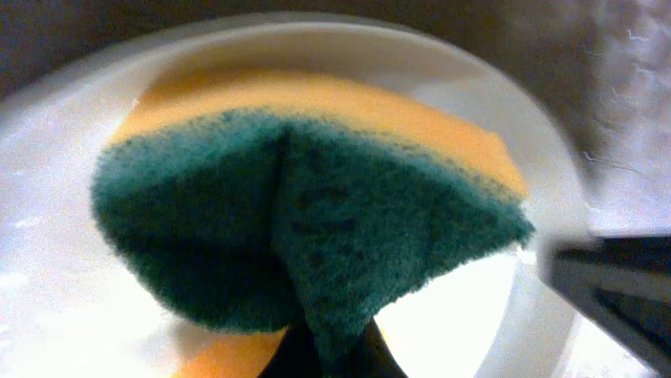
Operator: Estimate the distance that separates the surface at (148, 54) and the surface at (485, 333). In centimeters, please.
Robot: 15.0 centimeters
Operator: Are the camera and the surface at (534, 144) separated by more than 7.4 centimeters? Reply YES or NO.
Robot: YES
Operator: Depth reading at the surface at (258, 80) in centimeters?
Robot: 8.2 centimeters
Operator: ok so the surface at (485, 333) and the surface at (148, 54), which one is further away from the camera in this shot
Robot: the surface at (485, 333)
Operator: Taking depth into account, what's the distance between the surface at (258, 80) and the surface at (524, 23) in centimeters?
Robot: 7.9 centimeters
